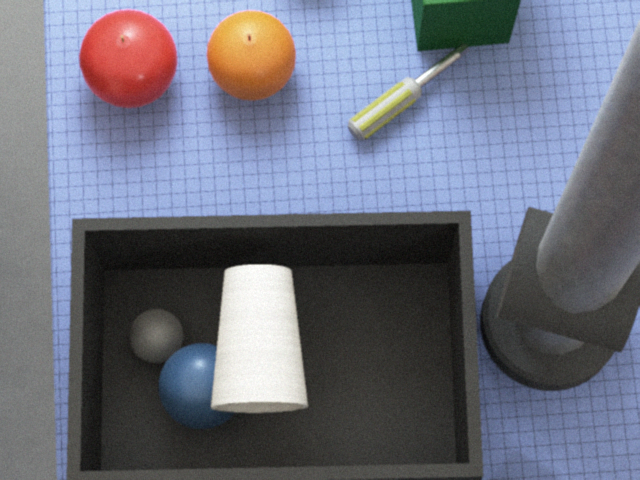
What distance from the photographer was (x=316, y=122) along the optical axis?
1.411 meters

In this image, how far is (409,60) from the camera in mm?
1426

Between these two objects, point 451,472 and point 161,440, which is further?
point 161,440

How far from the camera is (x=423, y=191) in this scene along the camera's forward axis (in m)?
1.394

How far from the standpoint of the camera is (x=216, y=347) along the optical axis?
1.308 metres

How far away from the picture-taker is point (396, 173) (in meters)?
1.398

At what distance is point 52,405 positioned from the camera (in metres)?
2.159

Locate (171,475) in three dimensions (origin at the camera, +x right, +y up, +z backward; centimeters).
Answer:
(-10.7, -17.0, -121.0)

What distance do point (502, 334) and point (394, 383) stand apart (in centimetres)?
9.6

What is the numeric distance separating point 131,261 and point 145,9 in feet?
0.764

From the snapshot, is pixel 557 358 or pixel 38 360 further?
pixel 38 360

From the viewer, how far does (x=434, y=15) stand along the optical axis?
1356 mm

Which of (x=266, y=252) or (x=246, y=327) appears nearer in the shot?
(x=246, y=327)

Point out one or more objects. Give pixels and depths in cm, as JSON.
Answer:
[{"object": "cup", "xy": [258, 343], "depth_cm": 123.9}]

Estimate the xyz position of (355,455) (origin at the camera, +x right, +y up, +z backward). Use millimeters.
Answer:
(28, -171, -1331)

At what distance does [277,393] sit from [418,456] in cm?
16.0

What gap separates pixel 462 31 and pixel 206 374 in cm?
36.1

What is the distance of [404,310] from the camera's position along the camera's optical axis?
1363mm
